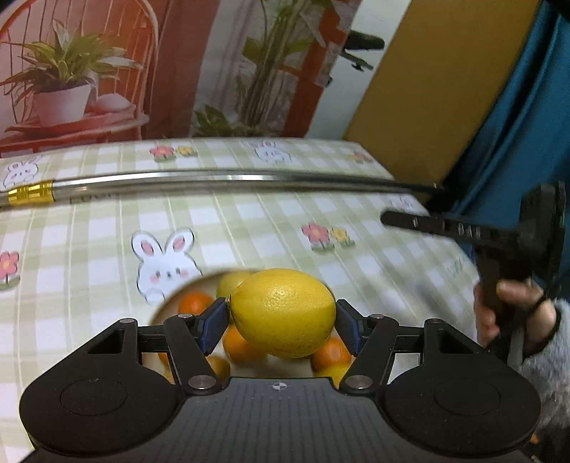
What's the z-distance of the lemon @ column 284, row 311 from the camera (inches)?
4.8 in

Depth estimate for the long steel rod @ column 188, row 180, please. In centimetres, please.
33.0 cm

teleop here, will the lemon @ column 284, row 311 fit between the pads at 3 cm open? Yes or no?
no

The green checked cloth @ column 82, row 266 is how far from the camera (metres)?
0.216 m

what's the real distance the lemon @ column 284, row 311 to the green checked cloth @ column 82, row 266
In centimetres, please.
22.4 cm

